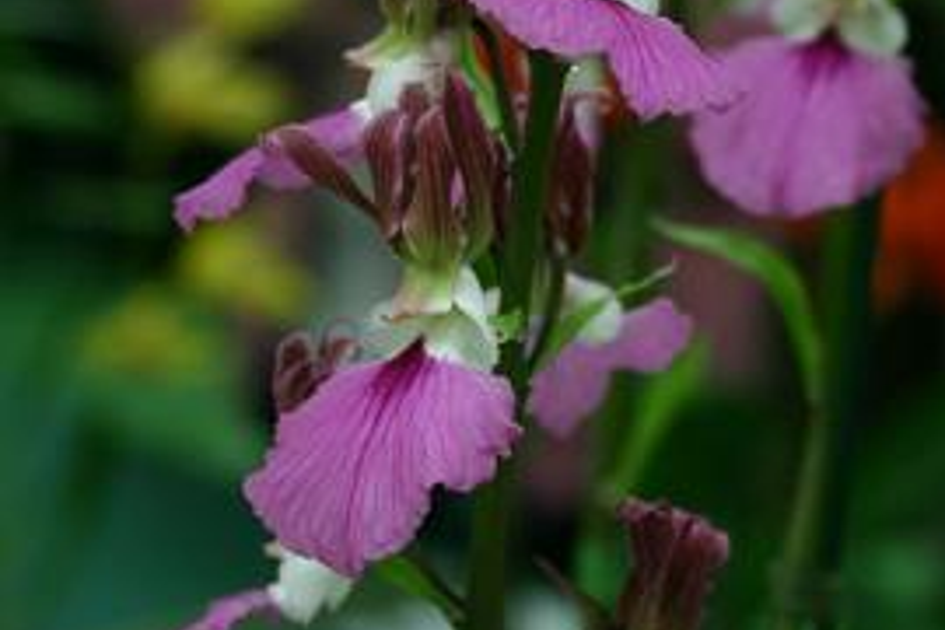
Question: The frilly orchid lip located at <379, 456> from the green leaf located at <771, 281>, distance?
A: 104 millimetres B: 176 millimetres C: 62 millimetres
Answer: A

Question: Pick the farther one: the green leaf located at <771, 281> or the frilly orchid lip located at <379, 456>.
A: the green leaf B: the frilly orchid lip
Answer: A

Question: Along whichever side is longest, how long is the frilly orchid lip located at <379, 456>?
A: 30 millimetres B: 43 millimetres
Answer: A

